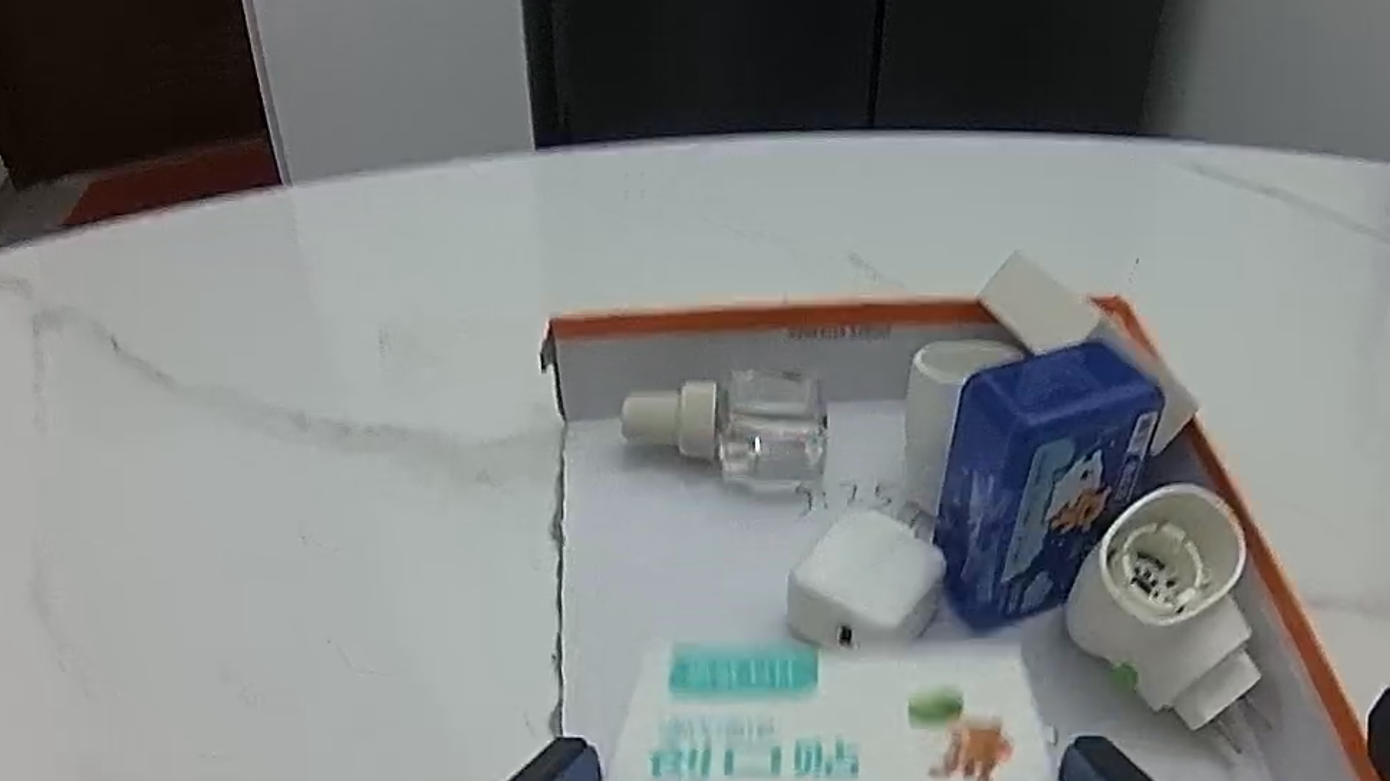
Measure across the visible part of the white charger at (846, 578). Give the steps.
Physical size ~ 4.8 cm
Endpoints: (789, 578), (942, 578)
Apparent size = 942 - 789 = 153 px
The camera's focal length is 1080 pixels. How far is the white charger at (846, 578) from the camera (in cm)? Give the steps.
Depth = focal length * physical size / apparent size = 1080 * 4.8 / 153 = 33.9 cm
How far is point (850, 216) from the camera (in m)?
0.544
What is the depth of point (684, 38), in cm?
125.9
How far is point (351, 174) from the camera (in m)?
1.264
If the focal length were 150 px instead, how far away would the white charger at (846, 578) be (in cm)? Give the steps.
Depth = focal length * physical size / apparent size = 150 * 4.8 / 153 = 4.7 cm
